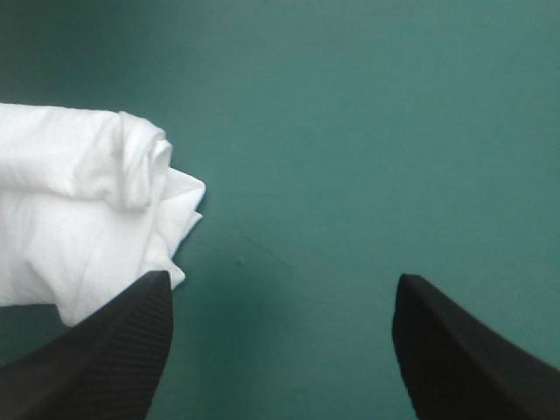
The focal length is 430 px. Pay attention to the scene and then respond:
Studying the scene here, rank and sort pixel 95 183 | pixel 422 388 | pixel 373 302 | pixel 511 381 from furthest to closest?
pixel 373 302 → pixel 95 183 → pixel 422 388 → pixel 511 381

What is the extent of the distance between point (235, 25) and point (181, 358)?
0.233 meters

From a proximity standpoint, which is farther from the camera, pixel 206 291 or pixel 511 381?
pixel 206 291

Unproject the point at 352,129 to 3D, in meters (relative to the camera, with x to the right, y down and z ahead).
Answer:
(0.053, -0.044, 0.316)

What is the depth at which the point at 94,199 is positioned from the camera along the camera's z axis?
0.246 meters

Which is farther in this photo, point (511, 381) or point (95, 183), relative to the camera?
point (95, 183)

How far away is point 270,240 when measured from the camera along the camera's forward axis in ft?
0.968

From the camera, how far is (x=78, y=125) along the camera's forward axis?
24.6 centimetres

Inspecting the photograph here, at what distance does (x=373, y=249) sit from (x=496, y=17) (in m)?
0.212

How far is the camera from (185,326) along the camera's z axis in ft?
0.915

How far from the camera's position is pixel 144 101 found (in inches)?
11.85

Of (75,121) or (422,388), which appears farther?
(75,121)

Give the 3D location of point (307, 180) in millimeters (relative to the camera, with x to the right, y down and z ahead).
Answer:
(20, -6, 305)

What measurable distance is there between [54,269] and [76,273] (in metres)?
0.011

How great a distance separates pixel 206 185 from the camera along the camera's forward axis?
0.296 m

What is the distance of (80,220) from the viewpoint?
0.239 metres

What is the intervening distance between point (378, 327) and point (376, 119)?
14.8cm

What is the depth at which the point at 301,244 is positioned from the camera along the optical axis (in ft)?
0.975

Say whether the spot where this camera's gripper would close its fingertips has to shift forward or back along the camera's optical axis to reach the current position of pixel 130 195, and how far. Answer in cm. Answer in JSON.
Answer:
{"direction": "forward", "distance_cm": 11.3}

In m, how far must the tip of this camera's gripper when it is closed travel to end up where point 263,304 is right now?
0.171

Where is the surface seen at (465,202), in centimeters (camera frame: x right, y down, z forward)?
(13.5, 0.9, 31.7)

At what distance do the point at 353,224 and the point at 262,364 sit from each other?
11.1 cm

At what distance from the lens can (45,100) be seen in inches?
11.53

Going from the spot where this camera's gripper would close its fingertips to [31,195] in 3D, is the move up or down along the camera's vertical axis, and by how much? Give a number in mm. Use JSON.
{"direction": "up", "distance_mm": 29}

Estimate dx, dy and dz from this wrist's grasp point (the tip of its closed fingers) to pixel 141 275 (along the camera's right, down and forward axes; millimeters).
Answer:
(-80, 17, 125)

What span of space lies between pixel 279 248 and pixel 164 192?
87mm

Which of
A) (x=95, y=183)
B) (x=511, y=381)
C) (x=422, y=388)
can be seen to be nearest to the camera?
(x=511, y=381)
